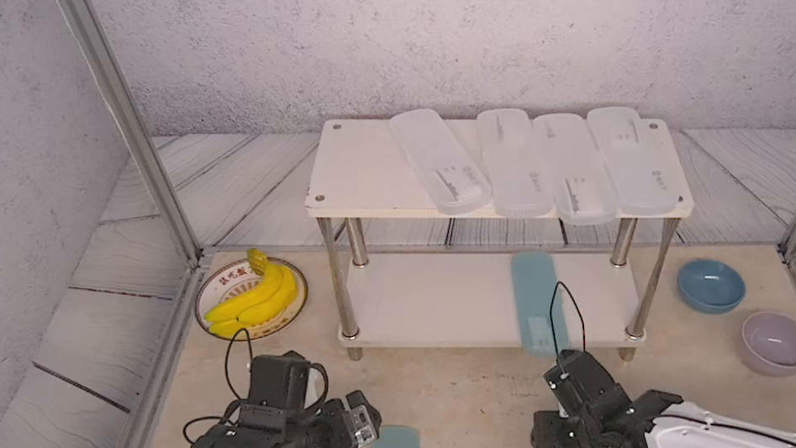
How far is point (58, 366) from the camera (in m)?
0.85
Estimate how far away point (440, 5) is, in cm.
92.3
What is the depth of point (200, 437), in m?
0.63
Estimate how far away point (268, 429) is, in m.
0.66
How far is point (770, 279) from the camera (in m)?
1.19
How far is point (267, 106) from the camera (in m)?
1.05
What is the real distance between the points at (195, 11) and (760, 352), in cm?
100.4
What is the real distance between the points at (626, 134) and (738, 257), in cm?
49.5
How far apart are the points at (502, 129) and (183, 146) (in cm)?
57.7
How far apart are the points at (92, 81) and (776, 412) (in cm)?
117.5
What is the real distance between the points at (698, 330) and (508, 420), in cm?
38.4
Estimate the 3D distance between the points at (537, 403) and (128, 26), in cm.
84.2
